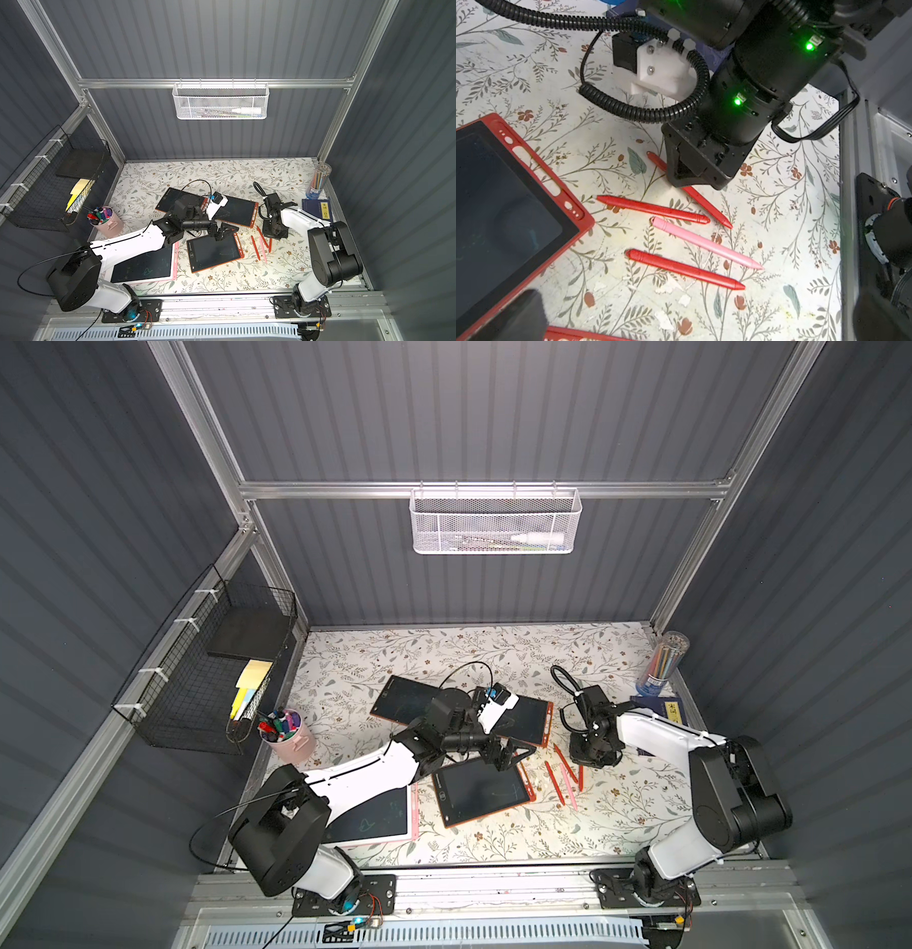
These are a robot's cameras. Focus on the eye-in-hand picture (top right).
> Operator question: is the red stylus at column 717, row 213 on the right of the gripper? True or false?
True
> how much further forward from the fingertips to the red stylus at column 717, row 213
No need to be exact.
192 millimeters
